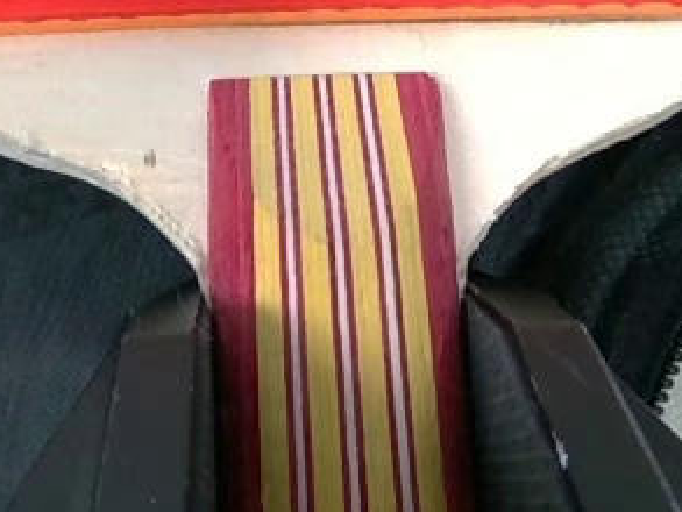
which is nearer, the surface at <375, 354> or the surface at <513, 57>
A. the surface at <375, 354>
B. the surface at <513, 57>
Answer: A
How long would a straight line from the surface at <548, 224> to the surface at <513, 57> be?
A. 22 mm
B. 11 mm
C. 5 mm
Answer: A
how about the surface at <583, 247>, is it farther than 63 mm from the camera
A. Yes
B. No
Answer: A
What is the depth value of the surface at <208, 233>?
A. 93 mm
B. 134 mm
Answer: A
How far does the camera sit from the surface at <452, 399>?
A. 86 mm
B. 151 mm
Answer: A
